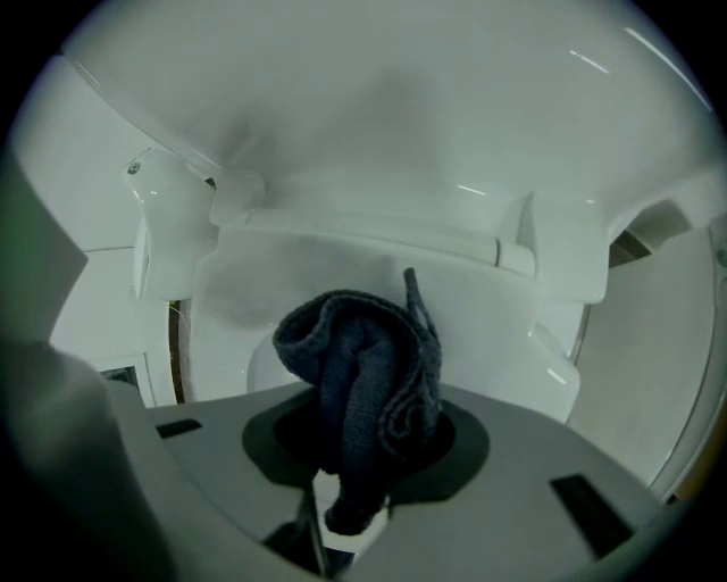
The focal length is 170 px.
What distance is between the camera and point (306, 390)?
0.08 metres

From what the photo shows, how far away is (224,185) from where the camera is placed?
0.407 feet

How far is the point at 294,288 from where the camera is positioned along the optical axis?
0.414 ft

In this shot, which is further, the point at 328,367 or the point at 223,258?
the point at 223,258

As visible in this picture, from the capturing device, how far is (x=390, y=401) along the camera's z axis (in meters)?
0.07

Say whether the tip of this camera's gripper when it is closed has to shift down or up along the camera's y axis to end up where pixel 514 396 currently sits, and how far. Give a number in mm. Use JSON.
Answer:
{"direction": "down", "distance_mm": 27}

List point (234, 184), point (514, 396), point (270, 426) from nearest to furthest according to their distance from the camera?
point (270, 426), point (514, 396), point (234, 184)

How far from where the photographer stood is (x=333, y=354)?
2.93 inches

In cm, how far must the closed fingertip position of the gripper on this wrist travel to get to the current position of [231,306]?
13.7

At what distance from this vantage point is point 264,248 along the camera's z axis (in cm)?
11.7

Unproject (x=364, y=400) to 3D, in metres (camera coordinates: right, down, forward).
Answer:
(-0.001, 0.045, 0.064)

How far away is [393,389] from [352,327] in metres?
0.03

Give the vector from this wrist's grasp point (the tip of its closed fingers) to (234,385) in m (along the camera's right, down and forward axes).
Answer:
(-0.156, 0.062, 0.059)

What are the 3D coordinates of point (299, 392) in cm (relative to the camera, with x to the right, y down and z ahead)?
(-3.3, 4.9, 7.4)

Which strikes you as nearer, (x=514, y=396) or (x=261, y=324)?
(x=514, y=396)

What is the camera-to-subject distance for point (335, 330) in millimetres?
78

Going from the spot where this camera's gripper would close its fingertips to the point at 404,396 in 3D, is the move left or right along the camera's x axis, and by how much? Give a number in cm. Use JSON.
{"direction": "right", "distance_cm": 2.3}

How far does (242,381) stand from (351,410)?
185 mm

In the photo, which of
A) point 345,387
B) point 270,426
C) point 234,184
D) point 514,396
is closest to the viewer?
point 270,426

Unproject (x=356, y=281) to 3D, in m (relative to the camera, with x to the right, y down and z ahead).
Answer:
(-0.007, -0.007, 0.108)

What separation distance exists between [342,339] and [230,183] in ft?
0.60

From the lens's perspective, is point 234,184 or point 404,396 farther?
point 234,184

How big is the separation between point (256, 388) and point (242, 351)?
6.3 centimetres

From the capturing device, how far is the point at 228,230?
5.04 inches

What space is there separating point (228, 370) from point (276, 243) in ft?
0.55

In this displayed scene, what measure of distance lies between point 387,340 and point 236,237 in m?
0.15

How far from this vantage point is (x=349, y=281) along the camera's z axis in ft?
0.36
